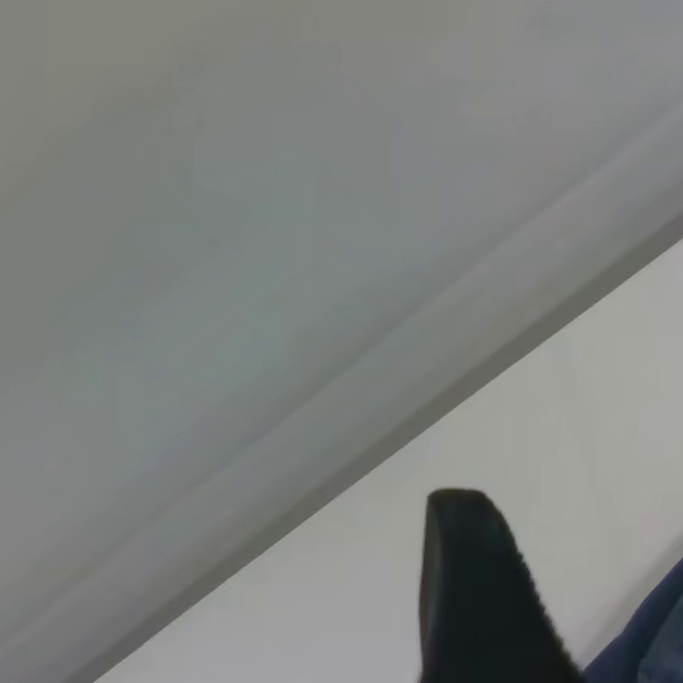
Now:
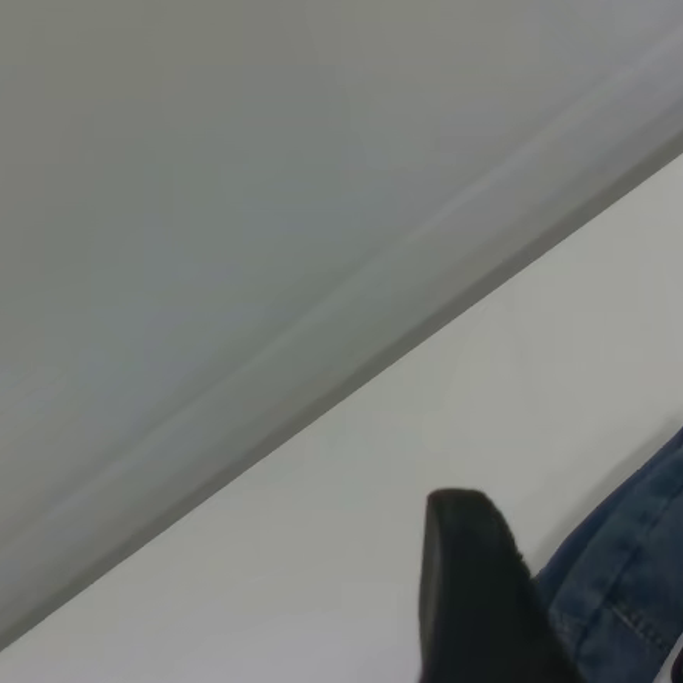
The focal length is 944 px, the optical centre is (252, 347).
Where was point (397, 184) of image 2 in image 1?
[448, 225]
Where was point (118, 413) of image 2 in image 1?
[162, 468]
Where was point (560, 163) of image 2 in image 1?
[619, 196]
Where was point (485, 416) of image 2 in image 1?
[548, 466]
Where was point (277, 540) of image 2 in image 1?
[330, 599]
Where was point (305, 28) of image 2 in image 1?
[348, 71]
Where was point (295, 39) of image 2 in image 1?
[339, 82]
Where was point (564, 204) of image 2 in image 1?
[625, 239]
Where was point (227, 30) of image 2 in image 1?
[267, 76]
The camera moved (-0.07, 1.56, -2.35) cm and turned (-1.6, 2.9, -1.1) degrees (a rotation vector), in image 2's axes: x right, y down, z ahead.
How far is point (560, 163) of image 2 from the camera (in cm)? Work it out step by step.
In image 1: (619, 196)
Lens distortion: small
Corrected for the turn = (619, 196) rotated by (1.6, -2.9, 1.1) degrees = (570, 178)
Disparity in y = 178 - 163 = 15 px
Pixels from centre = 178 - 347 = -169 px
Depth = (focal length * move down - pixels from centre * move ahead) / disparity = (944 * 1.56 - (-169) * (-2.35)) / 15 = (1472.64 - 397.15) / 15 = 1075.49 / 15 = 71.7 cm
